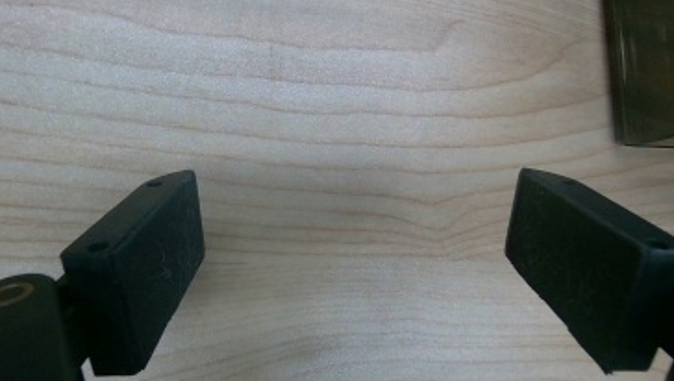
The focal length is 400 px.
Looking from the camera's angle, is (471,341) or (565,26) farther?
(565,26)

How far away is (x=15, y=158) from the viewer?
102 millimetres

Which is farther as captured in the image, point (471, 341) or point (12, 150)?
point (471, 341)

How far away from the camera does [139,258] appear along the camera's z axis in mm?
70

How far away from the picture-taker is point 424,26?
0.145 metres

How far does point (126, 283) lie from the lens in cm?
6.6

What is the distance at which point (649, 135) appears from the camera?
0.153 m

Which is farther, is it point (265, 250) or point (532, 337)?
point (532, 337)

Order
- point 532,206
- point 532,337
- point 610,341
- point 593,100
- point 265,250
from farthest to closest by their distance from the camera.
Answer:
1. point 593,100
2. point 532,337
3. point 265,250
4. point 532,206
5. point 610,341

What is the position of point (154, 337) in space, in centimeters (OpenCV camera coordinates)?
(-3.5, 2.8, 7.5)

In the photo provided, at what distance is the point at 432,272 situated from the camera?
0.438 feet

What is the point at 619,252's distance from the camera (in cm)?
7.0

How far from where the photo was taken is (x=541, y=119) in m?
0.155

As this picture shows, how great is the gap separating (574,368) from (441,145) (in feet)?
0.314

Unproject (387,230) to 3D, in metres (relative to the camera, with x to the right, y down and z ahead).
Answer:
(0.016, 0.013, 0.131)

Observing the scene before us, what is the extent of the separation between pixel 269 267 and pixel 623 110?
15.1 cm

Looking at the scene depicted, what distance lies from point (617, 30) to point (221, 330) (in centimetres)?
18.4

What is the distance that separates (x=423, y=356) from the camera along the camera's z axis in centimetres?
12.9

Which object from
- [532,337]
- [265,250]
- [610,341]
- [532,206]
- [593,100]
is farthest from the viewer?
[593,100]

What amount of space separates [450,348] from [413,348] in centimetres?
1.4

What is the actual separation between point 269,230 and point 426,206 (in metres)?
0.053

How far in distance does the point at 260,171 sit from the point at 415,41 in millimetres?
72

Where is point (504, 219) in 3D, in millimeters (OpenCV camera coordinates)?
(60, 10, 145)
